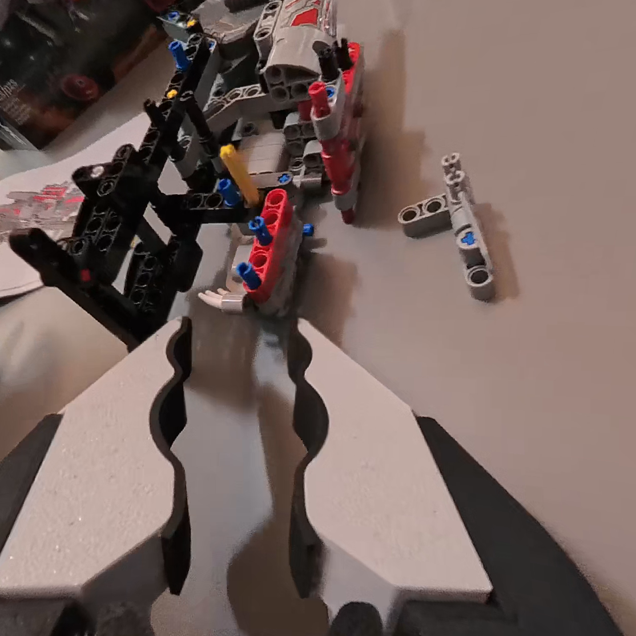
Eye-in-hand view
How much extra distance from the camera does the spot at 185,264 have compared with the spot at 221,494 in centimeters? Something like 2.8 centimeters.
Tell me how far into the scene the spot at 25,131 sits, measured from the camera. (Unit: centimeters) 36.7 centimeters, roughly.
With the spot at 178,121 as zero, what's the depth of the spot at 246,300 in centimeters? -2.9 centimeters.
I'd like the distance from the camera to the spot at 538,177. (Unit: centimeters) 16.7 centimeters.
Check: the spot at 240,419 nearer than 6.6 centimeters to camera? No.
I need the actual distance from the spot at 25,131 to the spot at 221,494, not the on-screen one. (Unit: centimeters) About 37.5 centimeters.
